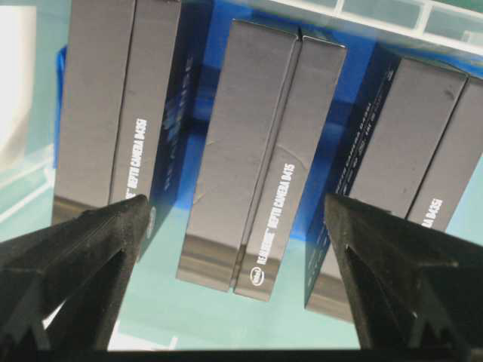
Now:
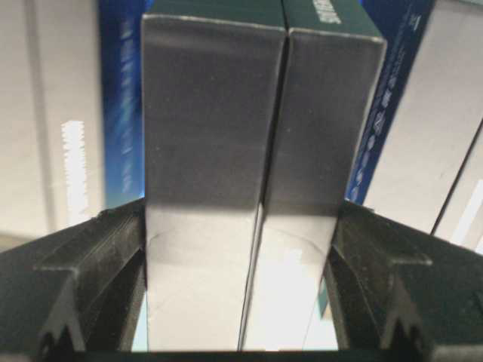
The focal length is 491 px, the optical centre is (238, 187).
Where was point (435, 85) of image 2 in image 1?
[400, 120]
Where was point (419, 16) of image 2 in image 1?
[392, 71]
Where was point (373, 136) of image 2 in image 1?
[356, 158]
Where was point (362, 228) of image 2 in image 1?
on the gripper
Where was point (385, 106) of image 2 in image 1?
[366, 134]
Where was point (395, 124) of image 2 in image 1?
[371, 146]
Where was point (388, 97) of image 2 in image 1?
[369, 128]
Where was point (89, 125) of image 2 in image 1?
[153, 123]
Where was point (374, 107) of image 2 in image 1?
[361, 139]
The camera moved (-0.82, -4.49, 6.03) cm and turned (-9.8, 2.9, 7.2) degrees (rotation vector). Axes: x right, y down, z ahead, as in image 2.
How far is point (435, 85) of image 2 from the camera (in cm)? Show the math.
In image 1: (400, 120)
Lens distortion: small
Corrected for the turn = (400, 120) rotated by (9.8, -2.9, -7.2) degrees = (364, 14)
Parallax in x = 364 - 435 = -71 px
Pixels from centre = 364 - 238 = 126 px
Depth = (focal length · move right - pixels from centre · move ahead) / parallax = (491 · (-0.82) - 126 · 6.03) / (-71) = (-402.62 - 759.78) / (-71) = -1162.4 / (-71) = 16.4 cm
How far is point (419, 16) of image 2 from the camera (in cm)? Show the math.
In image 1: (392, 71)
Lens distortion: small
Corrected for the turn = (392, 71) rotated by (9.8, -2.9, -7.2) degrees = (352, -38)
Parallax in x = 352 - 419 = -67 px
Pixels from centre = 352 - 238 = 114 px
Depth = (focal length · move right - pixels from centre · move ahead) / parallax = (491 · (-0.82) - 114 · 6.03) / (-67) = (-402.62 - 687.42) / (-67) = -1090.04 / (-67) = 16.3 cm
